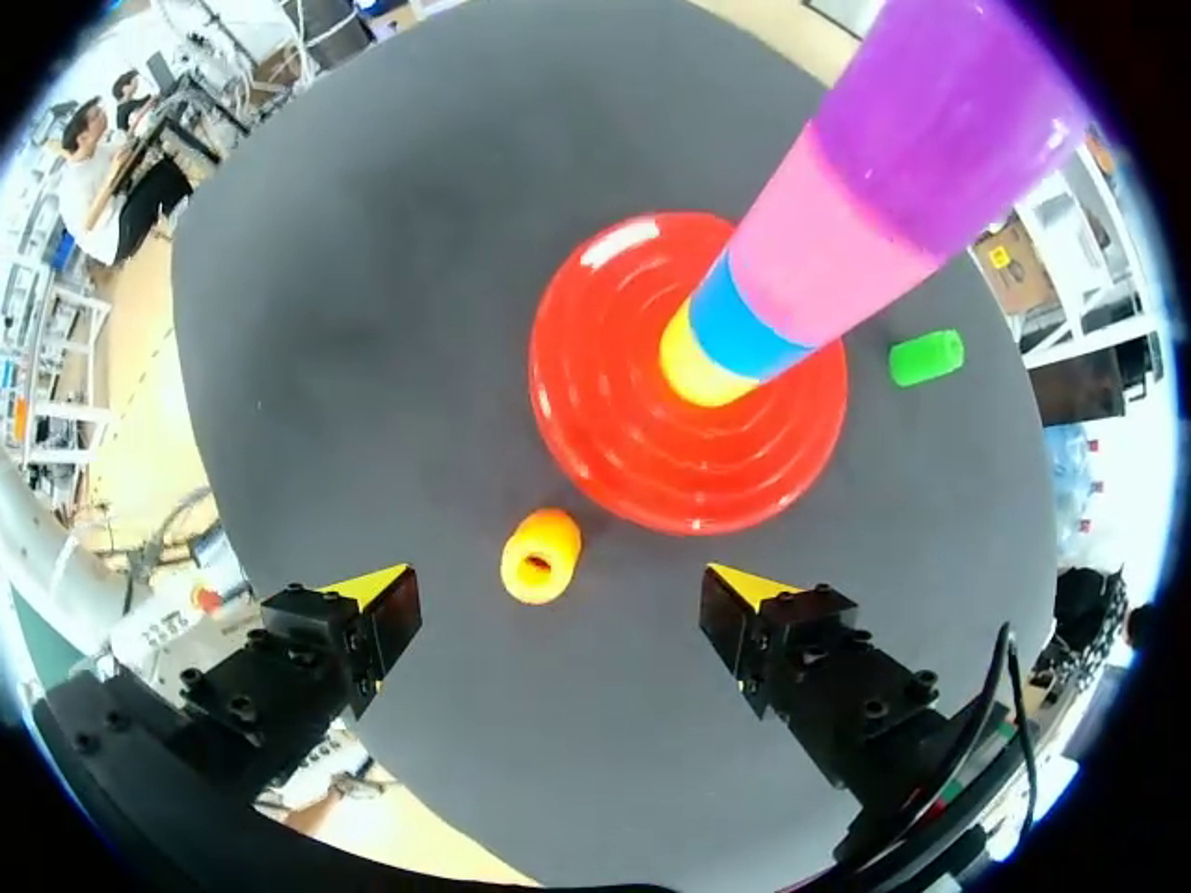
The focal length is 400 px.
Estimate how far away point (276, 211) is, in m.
0.221
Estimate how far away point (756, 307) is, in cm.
8.5
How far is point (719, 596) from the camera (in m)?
0.091
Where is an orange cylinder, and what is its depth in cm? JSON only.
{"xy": [542, 557], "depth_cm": 14.1}
